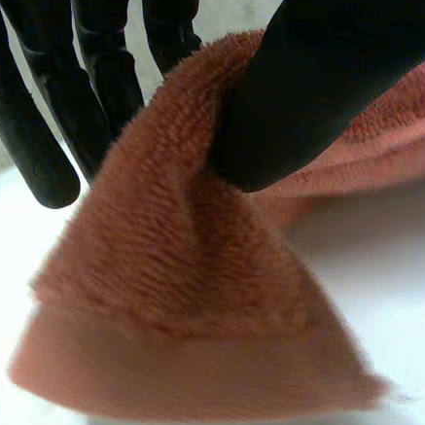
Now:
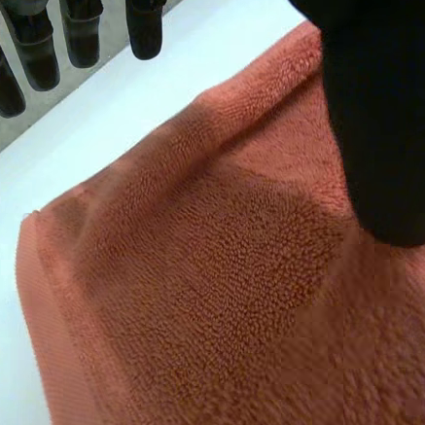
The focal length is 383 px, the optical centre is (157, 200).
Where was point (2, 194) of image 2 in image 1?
[17, 185]
